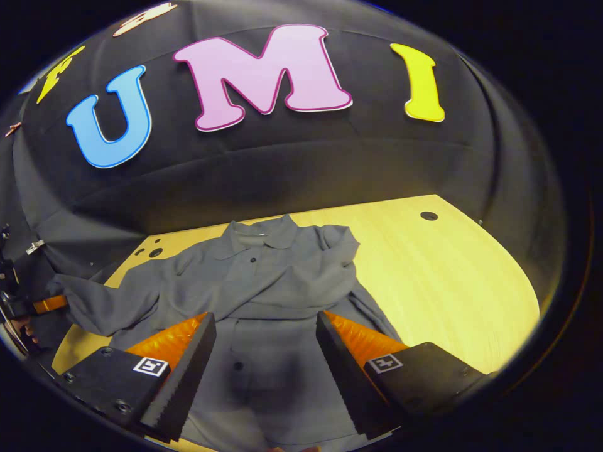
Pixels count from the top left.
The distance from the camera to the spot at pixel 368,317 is 27.1 centimetres.
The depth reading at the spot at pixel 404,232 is 47.4 centimetres.
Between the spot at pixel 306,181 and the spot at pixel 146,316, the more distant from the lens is the spot at pixel 306,181.
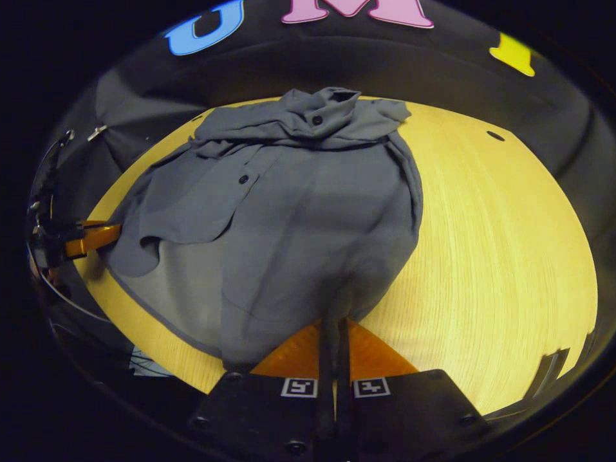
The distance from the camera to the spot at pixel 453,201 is 20.2 centimetres.
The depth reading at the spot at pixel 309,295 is 15.3 centimetres.
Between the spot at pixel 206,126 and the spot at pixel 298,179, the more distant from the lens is the spot at pixel 206,126.
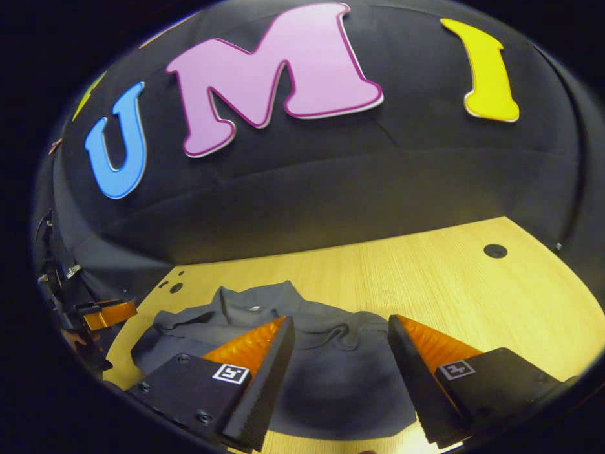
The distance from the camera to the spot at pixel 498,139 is 24.0 centimetres.
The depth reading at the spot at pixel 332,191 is 38.9 centimetres.
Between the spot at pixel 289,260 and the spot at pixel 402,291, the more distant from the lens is the spot at pixel 289,260.
